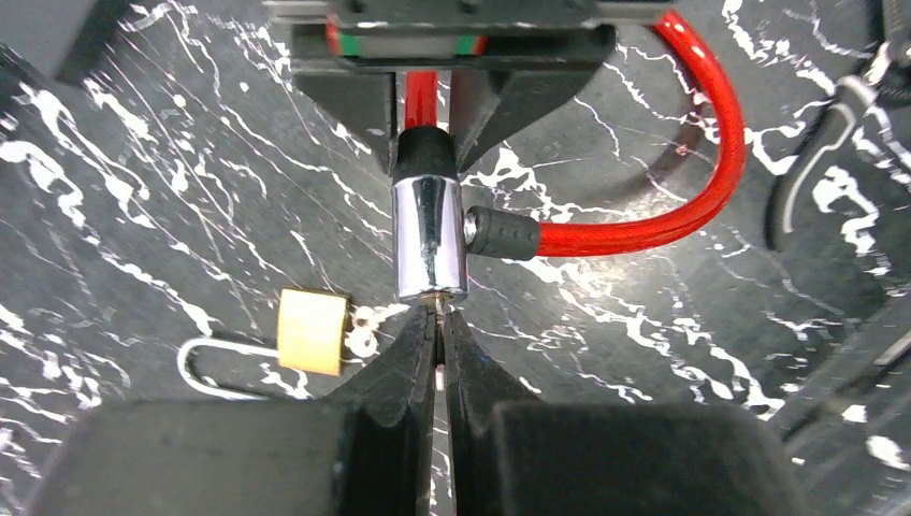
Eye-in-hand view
**Question:** how long is the chrome cylinder at (431, 274)
Use meters.
**Answer:** 0.041 m.

**Question:** How broad is the chrome cylinder at (431, 274)? Use meters.
**Answer:** 0.022 m.

**Question:** Please tell me the depth of the chrome cylinder at (431, 274) as seen from the camera. Use meters.
**Answer:** 0.143 m.

